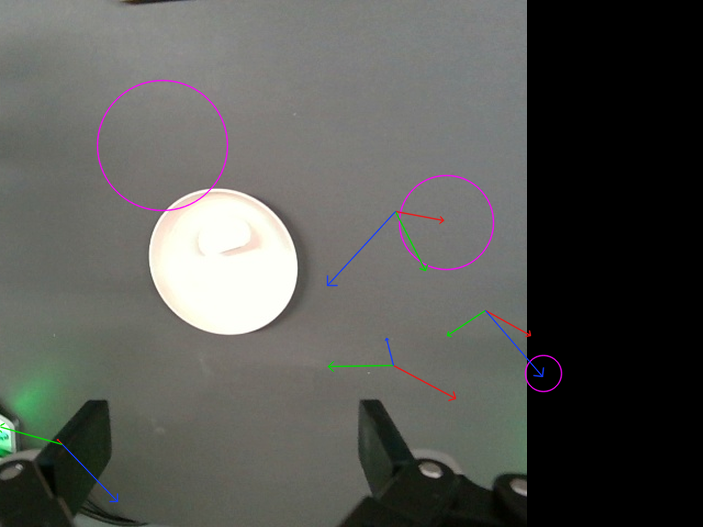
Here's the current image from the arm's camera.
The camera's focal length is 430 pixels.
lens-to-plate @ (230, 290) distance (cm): 56.8
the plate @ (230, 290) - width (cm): 19.1
